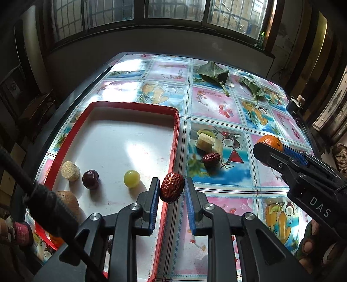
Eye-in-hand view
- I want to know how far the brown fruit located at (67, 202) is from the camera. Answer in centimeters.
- The camera is 12.8 cm from the brown fruit located at (67, 202).
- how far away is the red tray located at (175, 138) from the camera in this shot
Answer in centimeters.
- Maybe 20.8 cm.
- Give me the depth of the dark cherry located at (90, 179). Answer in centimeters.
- Approximately 16.4 cm.
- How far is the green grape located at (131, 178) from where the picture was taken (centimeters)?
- I'd say 17.4 cm.
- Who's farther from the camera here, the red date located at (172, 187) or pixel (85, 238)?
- The red date located at (172, 187) is farther.
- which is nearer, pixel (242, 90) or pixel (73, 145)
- Pixel (73, 145), I think.
